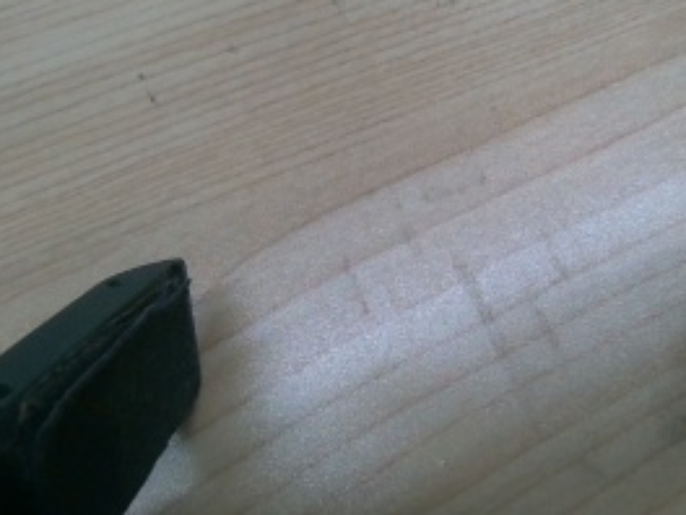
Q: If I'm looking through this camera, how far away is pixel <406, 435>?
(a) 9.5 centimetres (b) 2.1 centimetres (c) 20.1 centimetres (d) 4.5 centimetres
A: a
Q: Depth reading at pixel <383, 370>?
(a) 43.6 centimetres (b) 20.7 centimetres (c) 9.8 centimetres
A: c
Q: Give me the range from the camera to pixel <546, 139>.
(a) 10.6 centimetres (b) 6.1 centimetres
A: a
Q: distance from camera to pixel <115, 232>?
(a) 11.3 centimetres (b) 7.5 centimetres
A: a
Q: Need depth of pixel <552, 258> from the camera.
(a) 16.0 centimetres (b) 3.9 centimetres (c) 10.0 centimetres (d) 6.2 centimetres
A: c
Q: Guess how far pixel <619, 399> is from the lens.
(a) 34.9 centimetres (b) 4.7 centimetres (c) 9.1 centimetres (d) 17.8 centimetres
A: c
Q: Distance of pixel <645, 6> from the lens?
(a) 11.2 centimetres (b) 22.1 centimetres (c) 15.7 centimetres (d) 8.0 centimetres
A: a
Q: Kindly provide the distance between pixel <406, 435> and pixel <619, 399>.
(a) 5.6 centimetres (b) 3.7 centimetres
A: b
